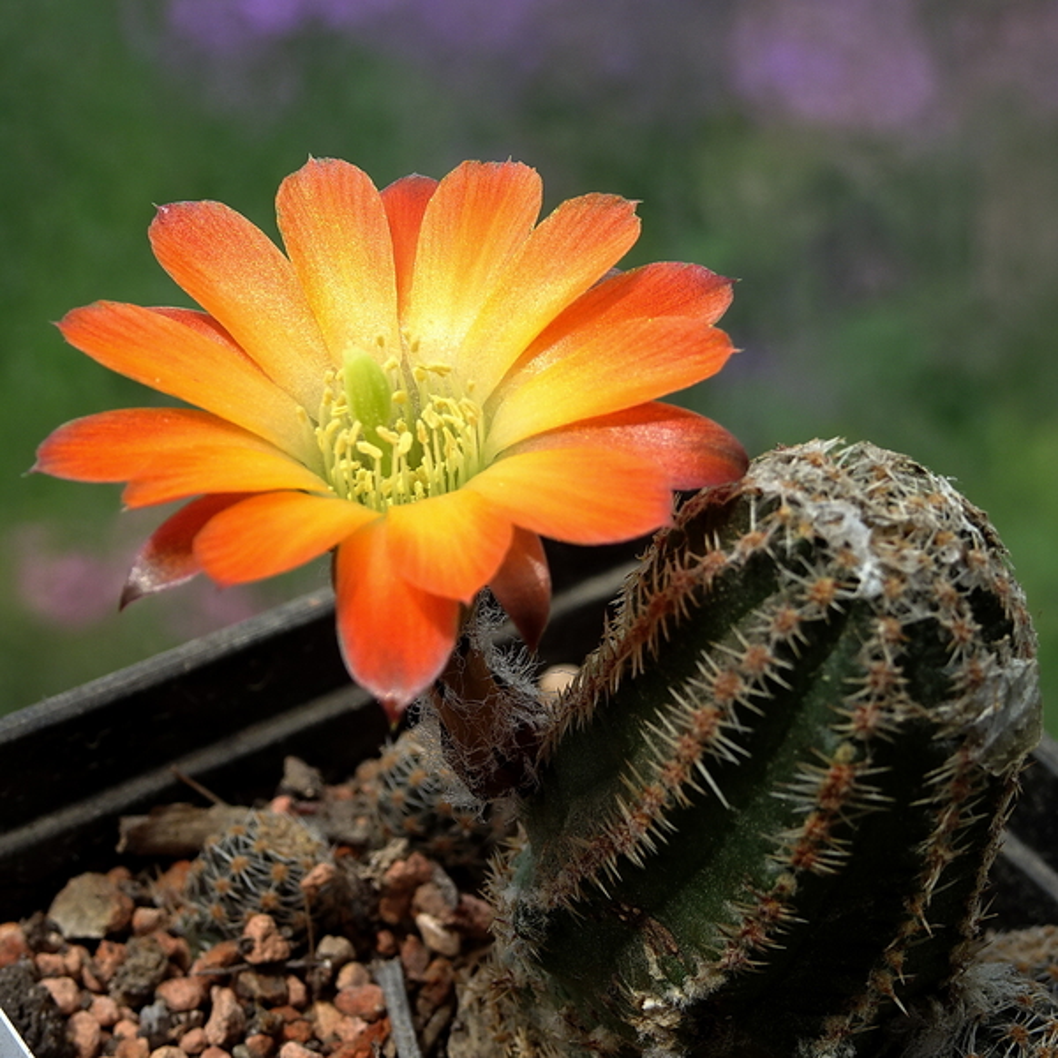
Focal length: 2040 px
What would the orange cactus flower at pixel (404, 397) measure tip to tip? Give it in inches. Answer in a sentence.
In the real world, the longest dimension of the orange cactus flower at pixel (404, 397) is about 1.5 in.

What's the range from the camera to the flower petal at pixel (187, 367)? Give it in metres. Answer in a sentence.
From the lens, the flower petal at pixel (187, 367) is about 0.108 m away.

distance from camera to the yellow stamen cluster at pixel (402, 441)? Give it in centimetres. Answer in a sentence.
The distance from the camera to the yellow stamen cluster at pixel (402, 441) is 11.1 cm.

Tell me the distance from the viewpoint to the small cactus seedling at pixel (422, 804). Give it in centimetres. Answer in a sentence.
The small cactus seedling at pixel (422, 804) has a depth from the camera of 14.1 cm.

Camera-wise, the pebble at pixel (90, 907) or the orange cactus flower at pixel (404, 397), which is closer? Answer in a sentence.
Between the pebble at pixel (90, 907) and the orange cactus flower at pixel (404, 397), the one closer to the camera is the orange cactus flower.

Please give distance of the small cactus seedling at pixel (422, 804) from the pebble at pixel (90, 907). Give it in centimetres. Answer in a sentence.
The distance of the small cactus seedling at pixel (422, 804) from the pebble at pixel (90, 907) is about 2.4 cm.

